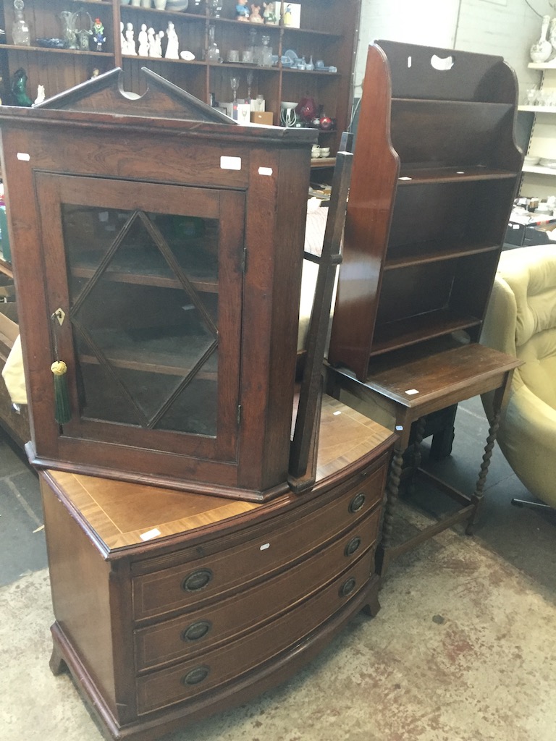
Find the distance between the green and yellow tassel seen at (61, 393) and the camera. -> 67 in
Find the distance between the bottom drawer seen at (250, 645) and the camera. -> 75 in
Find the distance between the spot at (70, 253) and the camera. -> 64 in
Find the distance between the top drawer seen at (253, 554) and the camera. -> 71 in
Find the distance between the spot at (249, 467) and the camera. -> 68 in
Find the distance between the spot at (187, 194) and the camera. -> 61 in
